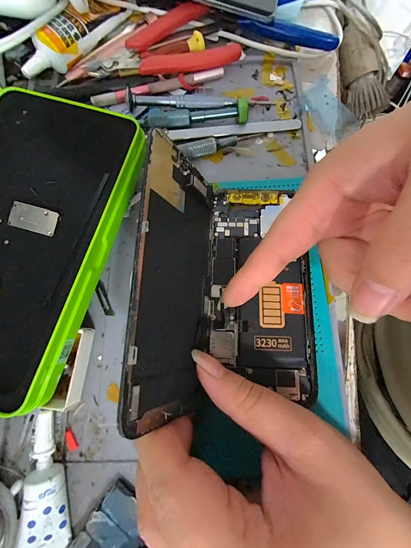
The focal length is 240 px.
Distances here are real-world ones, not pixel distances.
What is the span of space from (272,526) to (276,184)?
19.4cm

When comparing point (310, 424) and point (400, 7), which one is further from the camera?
point (400, 7)

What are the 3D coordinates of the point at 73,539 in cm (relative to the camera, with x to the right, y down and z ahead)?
(-7.5, 15.1, 13.5)

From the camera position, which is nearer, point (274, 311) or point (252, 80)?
point (274, 311)

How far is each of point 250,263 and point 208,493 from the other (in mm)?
102

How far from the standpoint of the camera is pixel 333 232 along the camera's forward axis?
0.398ft

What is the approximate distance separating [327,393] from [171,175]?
0.166 meters

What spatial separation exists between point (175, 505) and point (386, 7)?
987mm

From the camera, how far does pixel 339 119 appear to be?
8.52 inches

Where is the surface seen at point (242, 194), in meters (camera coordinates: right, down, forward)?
(0.028, -0.060, 0.179)

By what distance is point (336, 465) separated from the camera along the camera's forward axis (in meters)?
0.100

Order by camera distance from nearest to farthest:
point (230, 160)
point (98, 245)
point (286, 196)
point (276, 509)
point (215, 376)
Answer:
1. point (276, 509)
2. point (215, 376)
3. point (98, 245)
4. point (286, 196)
5. point (230, 160)

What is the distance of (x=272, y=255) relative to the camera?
0.414ft

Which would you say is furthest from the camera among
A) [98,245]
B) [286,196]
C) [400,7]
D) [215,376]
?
[400,7]

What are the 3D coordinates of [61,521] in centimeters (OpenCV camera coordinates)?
(-8.1, 13.9, 13.4)

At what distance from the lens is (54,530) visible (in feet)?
0.434

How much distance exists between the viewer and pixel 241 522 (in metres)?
0.085

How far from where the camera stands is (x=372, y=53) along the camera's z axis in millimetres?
276

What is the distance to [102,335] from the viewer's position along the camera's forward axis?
0.168m

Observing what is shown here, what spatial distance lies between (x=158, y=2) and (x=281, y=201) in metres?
0.212

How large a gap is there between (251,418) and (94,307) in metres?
0.124

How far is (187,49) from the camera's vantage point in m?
0.206
